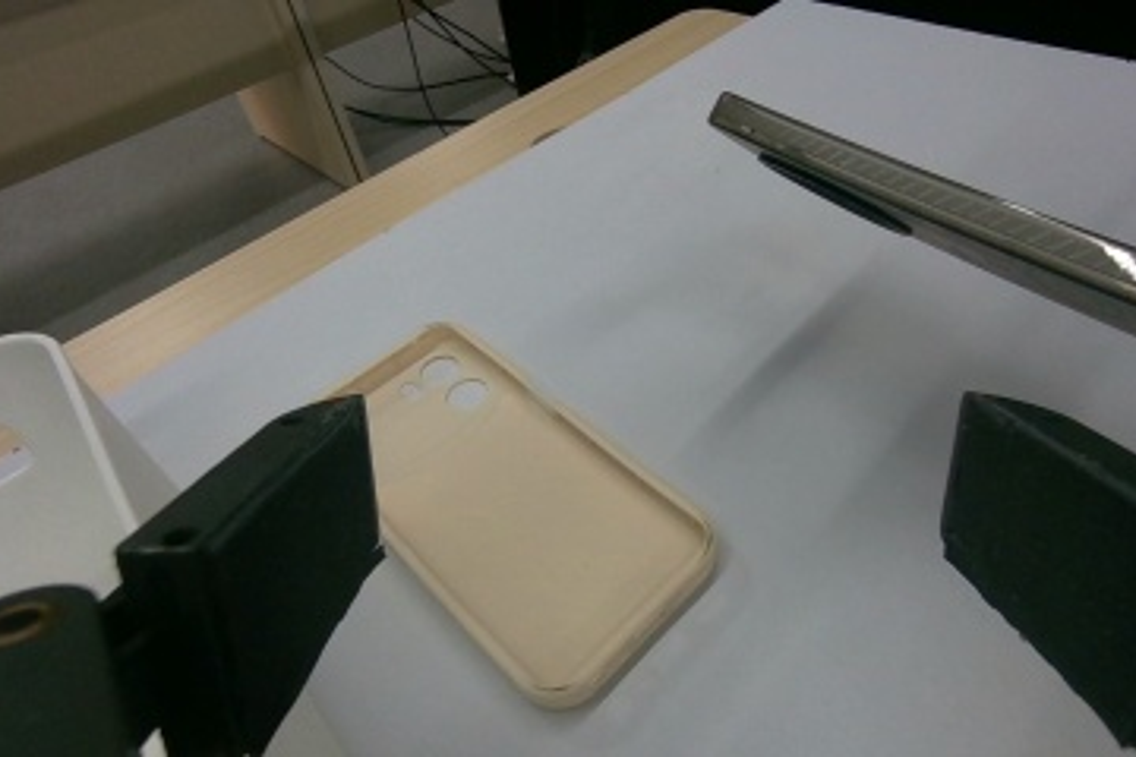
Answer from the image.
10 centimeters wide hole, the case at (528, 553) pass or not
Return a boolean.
True

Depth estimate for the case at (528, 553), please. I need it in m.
Somewhere near 0.238 meters.

